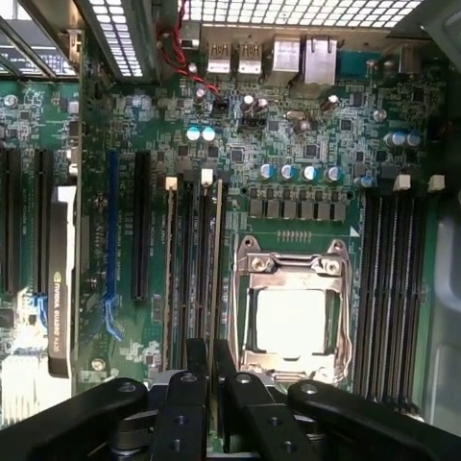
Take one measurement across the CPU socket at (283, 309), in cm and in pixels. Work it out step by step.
True size ≈ 6.5 cm
Edges: (247, 309), (349, 309)
Apparent size = 349 - 247 = 102 px
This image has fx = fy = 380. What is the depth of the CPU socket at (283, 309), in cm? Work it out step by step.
Depth = focal length * true size / apparent size = 380 * 6.5 / 102 = 24.2 cm
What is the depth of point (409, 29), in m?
0.19
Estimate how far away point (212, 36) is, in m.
0.20
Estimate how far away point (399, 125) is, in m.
0.23
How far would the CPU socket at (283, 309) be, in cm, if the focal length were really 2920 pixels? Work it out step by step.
Depth = focal length * true size / apparent size = 2920 * 6.5 / 102 = 186.1 cm
